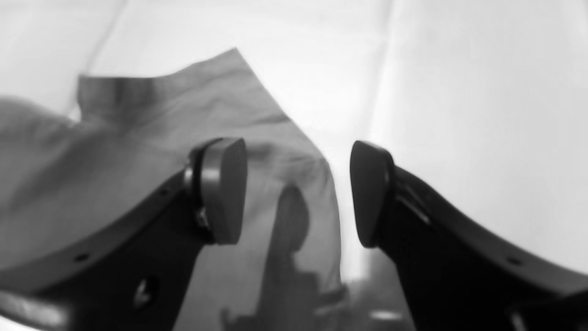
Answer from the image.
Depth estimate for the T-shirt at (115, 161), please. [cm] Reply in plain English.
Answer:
Roughly 20.9 centimetres.
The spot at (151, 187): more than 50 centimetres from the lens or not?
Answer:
Nope.
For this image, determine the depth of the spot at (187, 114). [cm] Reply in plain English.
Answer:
Looks like 21.9 centimetres.
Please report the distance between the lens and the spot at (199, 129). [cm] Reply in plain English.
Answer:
21.5 centimetres.
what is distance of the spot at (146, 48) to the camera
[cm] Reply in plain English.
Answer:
It's about 23.5 centimetres away.
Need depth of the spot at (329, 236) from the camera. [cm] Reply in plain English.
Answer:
Roughly 19.2 centimetres from the viewpoint.
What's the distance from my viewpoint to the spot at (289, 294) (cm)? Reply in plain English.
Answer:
The camera is 18.2 centimetres from the spot at (289, 294).
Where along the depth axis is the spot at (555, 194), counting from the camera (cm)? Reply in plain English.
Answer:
Depth: 19.5 centimetres.
